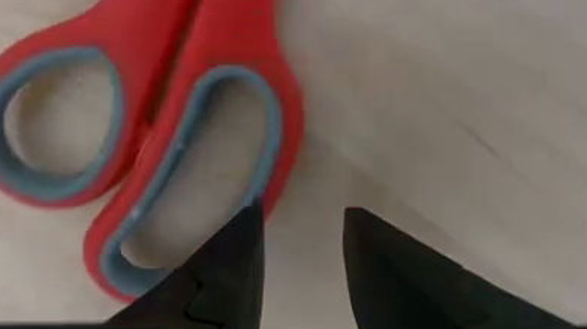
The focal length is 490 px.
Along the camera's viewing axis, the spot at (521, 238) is 4.8 inches out.
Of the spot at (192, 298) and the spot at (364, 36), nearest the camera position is the spot at (192, 298).
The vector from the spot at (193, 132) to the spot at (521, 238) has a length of 3.3 inches.
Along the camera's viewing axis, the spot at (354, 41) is 4.4 inches out.
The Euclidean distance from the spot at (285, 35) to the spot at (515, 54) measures 2.0 inches.
